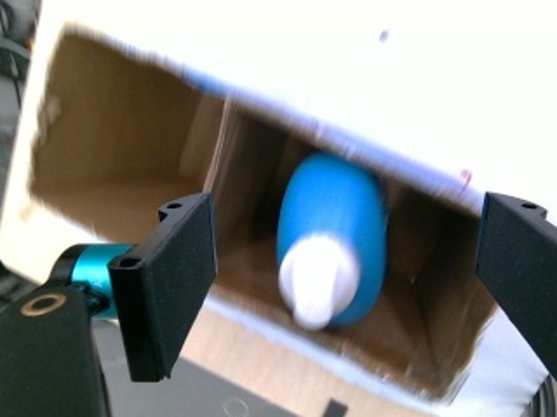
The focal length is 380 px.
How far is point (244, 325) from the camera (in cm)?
41.6
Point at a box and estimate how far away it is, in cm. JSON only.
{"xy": [145, 141], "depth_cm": 29.6}
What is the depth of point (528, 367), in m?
0.34
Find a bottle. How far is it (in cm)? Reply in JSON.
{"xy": [333, 211], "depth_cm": 16.5}
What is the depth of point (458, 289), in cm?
22.9
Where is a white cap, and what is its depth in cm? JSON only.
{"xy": [319, 266], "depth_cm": 14.4}
